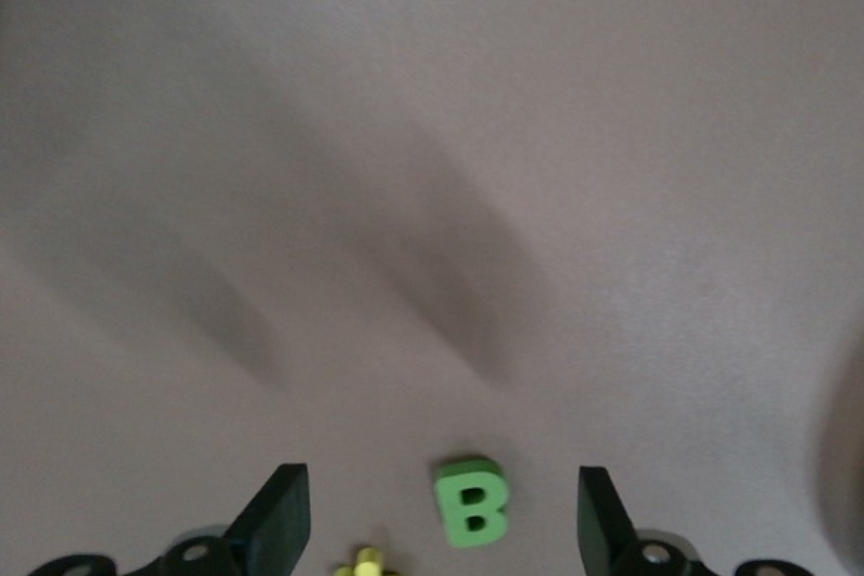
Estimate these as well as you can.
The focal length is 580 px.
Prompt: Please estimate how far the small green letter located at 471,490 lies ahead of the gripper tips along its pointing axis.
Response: 4.6 centimeters in the pointing direction.

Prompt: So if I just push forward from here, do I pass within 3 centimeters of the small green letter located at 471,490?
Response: Yep.

